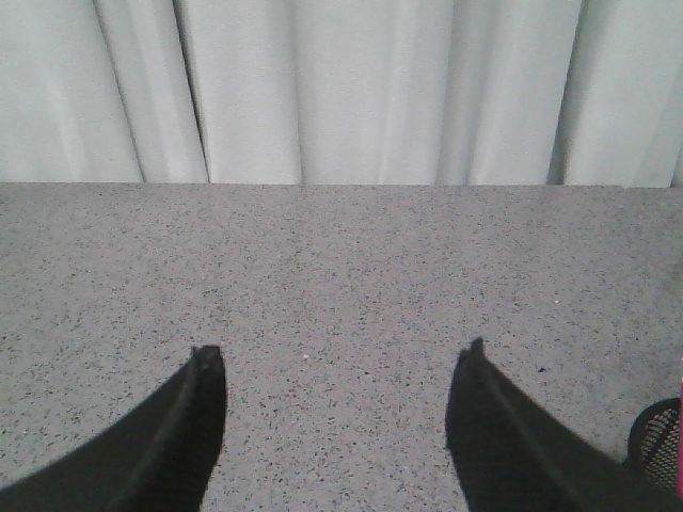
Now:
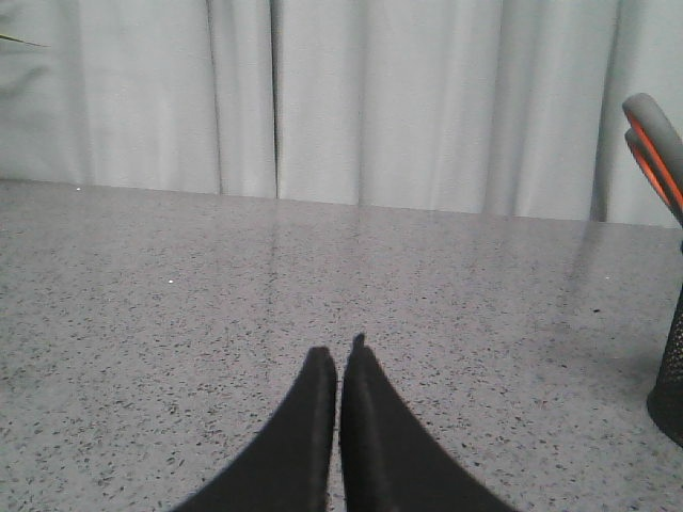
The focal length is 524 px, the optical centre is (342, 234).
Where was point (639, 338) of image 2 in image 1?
[580, 416]
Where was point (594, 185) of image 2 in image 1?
[556, 142]
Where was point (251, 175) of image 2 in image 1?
[175, 161]
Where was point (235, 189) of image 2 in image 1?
[159, 175]
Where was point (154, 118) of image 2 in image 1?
[45, 105]
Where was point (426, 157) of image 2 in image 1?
[373, 129]
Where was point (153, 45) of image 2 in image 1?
[22, 18]
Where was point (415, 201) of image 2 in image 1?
[363, 173]
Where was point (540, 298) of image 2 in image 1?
[486, 352]
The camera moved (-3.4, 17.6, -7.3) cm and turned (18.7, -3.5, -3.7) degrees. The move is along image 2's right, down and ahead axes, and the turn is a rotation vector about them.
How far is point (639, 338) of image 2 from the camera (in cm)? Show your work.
Same point in image 1: (580, 416)
Lens distortion: small
With the camera's turn undone = (580, 416) rotated by (-18.7, 3.5, 3.7) degrees = (653, 674)
Shift in y = 674 - 338 = 336 px
Pixels from centre = 674 - 234 = 440 px
Depth = (focal length × move down - pixels from centre × move ahead) / shift = (524 × 17.6 - 440 × (-7.3)) / 336 = (9222.4 - (-3212)) / 336 = 12434.4 / 336 = 37.0 cm
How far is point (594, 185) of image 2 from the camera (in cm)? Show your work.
Same point in image 1: (556, 142)
Lens distortion: small
With the camera's turn undone = (556, 142) rotated by (-18.7, 3.5, 3.7) degrees = (595, 330)
Shift in y = 330 - 185 = 145 px
Pixels from centre = 330 - 234 = 96 px
Depth = (focal length × move down - pixels from centre × move ahead) / shift = (524 × 17.6 - 96 × (-7.3)) / 145 = (9222.4 - (-700.8)) / 145 = 9923.2 / 145 = 68.4 cm
